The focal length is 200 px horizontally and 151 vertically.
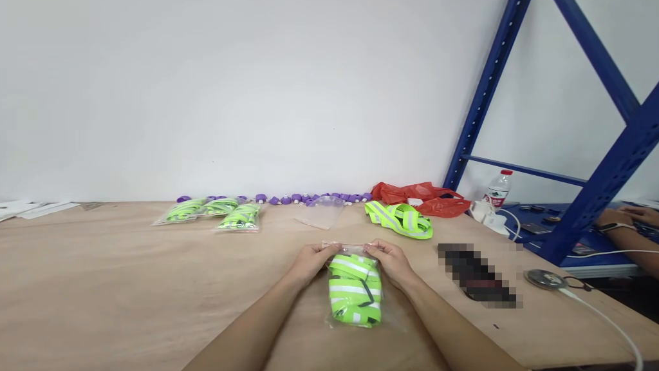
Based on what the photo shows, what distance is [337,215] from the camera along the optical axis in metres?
0.681

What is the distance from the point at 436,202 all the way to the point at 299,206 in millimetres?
497

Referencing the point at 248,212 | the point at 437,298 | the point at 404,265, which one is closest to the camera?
the point at 437,298

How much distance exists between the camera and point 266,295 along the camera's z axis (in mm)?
328

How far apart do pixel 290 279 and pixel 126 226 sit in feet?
1.936

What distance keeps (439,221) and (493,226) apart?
17.0cm

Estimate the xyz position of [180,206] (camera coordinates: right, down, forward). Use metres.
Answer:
(-0.517, 0.096, 0.658)

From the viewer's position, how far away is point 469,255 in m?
0.580

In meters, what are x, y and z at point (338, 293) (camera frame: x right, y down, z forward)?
(0.013, 0.246, 0.365)

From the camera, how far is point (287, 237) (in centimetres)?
56.7

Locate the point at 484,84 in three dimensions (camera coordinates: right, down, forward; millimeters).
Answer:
(497, -435, 656)

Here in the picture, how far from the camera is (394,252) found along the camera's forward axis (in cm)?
43.1

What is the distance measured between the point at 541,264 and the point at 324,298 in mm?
543

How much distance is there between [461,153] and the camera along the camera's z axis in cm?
79.1

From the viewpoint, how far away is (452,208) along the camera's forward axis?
29.93 inches

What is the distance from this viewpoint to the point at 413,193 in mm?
835

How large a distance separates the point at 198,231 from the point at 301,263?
370mm

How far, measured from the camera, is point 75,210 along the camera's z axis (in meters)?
0.655

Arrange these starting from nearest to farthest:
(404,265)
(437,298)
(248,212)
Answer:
(437,298) < (404,265) < (248,212)

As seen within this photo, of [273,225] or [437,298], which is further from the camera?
[273,225]

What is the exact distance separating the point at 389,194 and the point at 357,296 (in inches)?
19.74

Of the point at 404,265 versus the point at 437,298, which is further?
the point at 404,265
